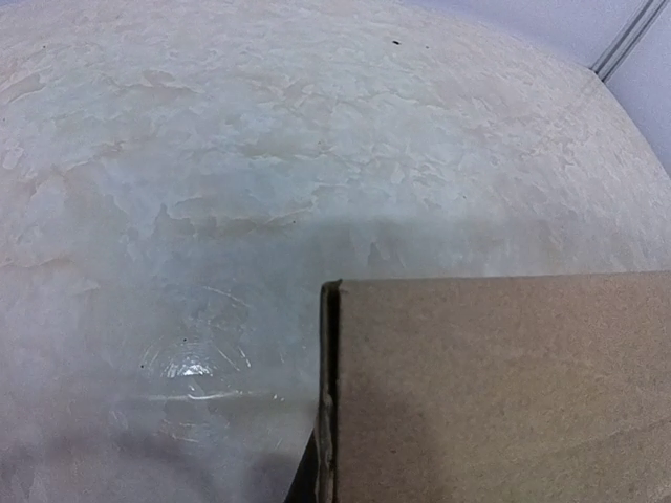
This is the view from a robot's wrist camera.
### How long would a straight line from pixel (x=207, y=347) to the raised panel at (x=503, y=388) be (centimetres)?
roughly 12.6 cm

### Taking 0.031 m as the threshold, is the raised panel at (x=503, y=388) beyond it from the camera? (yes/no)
yes

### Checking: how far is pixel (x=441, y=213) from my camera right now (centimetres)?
roughly 21.7 cm

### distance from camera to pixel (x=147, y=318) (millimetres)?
roughly 146 mm

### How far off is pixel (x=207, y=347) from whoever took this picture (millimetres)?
roughly 147 mm

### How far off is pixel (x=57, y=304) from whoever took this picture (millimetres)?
roughly 135 mm

